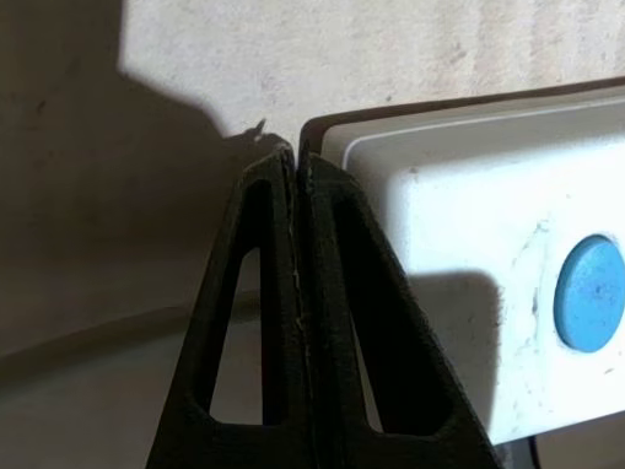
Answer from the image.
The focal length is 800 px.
[request] depth from camera for the point at (x=613, y=338)
[reply] 152mm
[request] Is the point at (x=528, y=93) nearer the camera than the point at (x=131, y=125), or is it the reverse?
[reply] the point at (x=131, y=125)
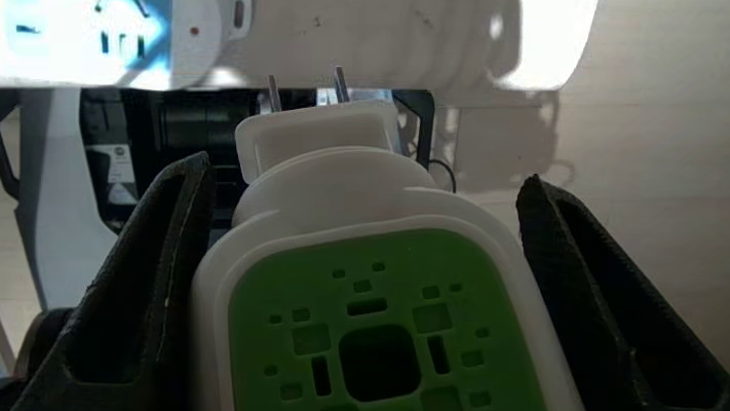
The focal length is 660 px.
[request] depth from camera for the point at (x=494, y=133)
[reply] 1180mm
[request] Is the point at (x=554, y=150) nearer the camera than the point at (x=48, y=299), or is it the reverse?
[reply] the point at (x=48, y=299)
